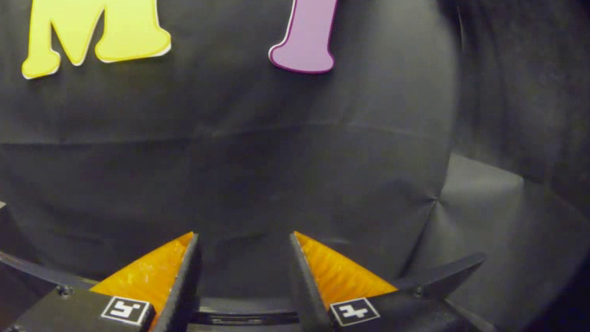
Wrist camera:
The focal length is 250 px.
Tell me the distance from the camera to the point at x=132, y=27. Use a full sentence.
Along the camera's viewing axis, the point at x=132, y=27 is 31.9 centimetres out.
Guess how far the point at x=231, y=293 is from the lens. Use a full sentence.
The distance from the camera to the point at x=231, y=293 is 69.7 centimetres.
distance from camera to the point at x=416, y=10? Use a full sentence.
Along the camera's viewing axis, the point at x=416, y=10 is 39.7 centimetres out.
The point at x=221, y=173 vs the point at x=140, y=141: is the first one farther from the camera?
yes
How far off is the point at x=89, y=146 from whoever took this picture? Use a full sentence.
Measured from the camera, the point at x=89, y=146 is 40.1 centimetres away.
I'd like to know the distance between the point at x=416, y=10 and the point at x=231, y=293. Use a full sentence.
Between the point at x=416, y=10 and the point at x=231, y=293, the distance is 101.2 centimetres.
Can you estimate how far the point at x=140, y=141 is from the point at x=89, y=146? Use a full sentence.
As the crow flies, the point at x=89, y=146 to the point at x=140, y=141 is 12.8 centimetres.
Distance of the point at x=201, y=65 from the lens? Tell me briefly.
The point at x=201, y=65 is at a depth of 40.7 centimetres.
